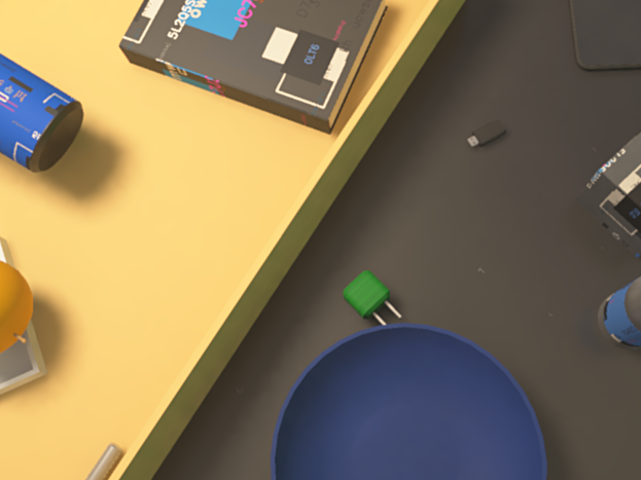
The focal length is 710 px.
Prompt: Distance from camera to the plug at (367, 295): does it exceed 220 mm? Reply YES or NO.
Response: YES.

Prompt: Distance from camera to pixel (115, 33): does it exceed 280 mm? Reply YES or NO.
Response: YES.

Prompt: Distance from camera to the bowl at (407, 438): does it exceed 980 mm? Reply YES or NO.
Response: NO.

Prompt: Distance from camera to pixel (347, 358): does it exceed 200 mm? Reply YES or NO.
Response: YES.

Prompt: Distance from camera to pixel (219, 165): does it exceed 400 mm? Reply YES or NO.
Response: YES.

Prompt: Distance from camera to pixel (631, 39): does it exceed 1000 mm? Reply YES or NO.
Response: NO.

